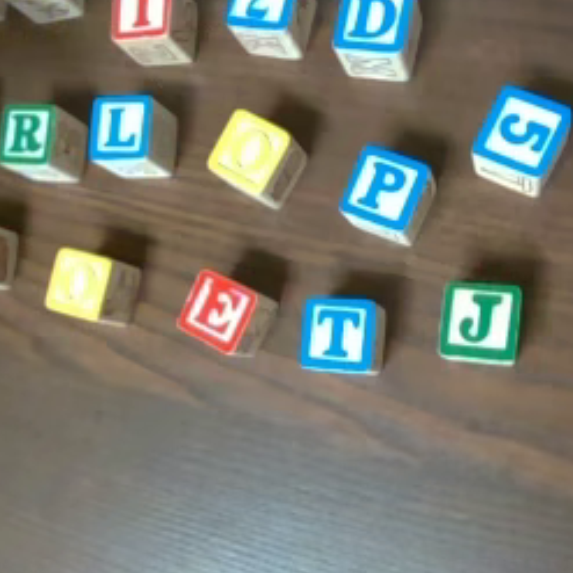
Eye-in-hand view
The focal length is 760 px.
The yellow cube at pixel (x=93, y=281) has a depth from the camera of 34.9 centimeters.
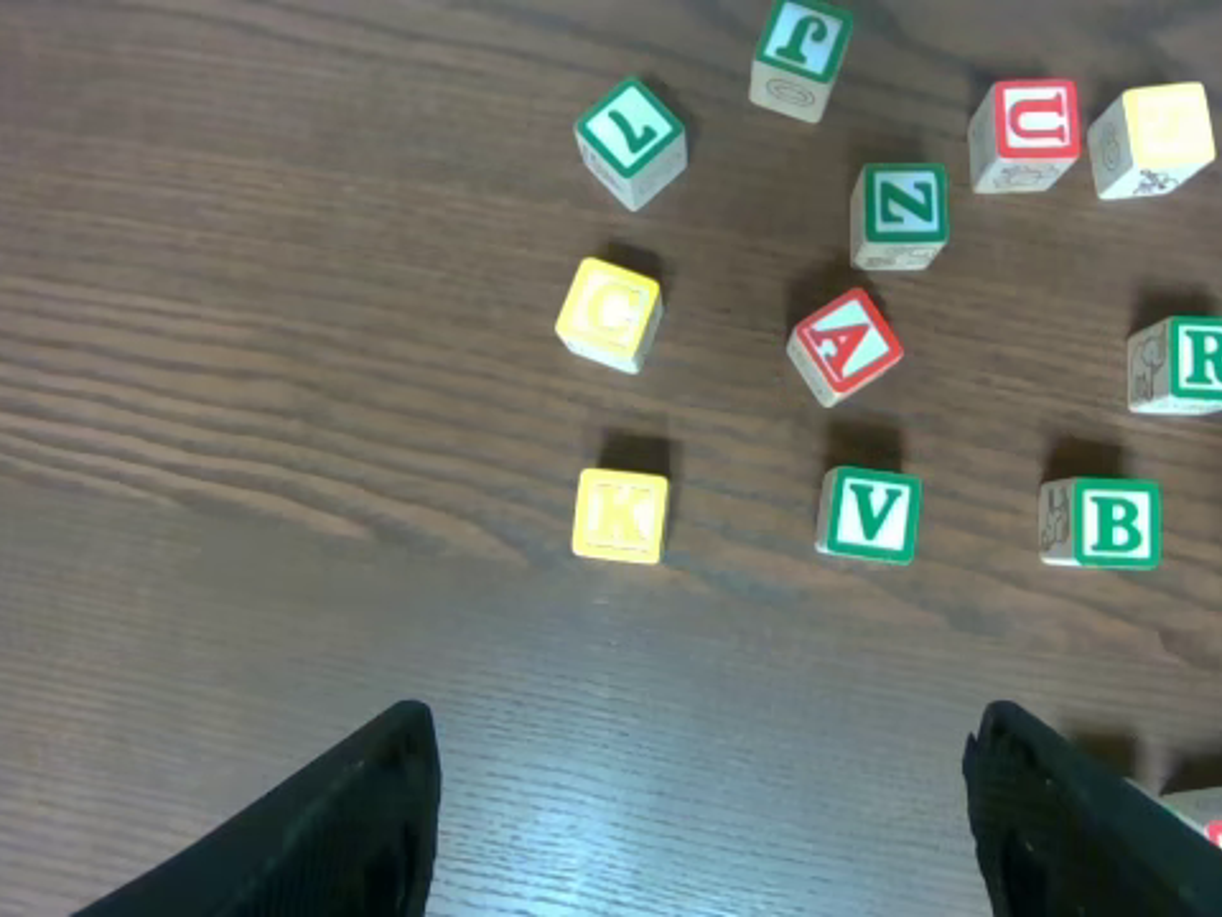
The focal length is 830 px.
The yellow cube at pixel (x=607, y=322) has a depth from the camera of 29.2 centimeters.
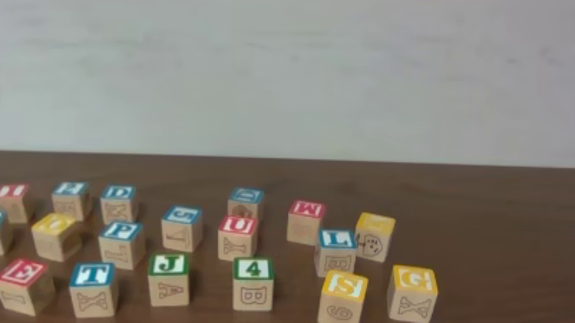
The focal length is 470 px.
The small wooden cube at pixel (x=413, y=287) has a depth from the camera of 33.7 centimeters.
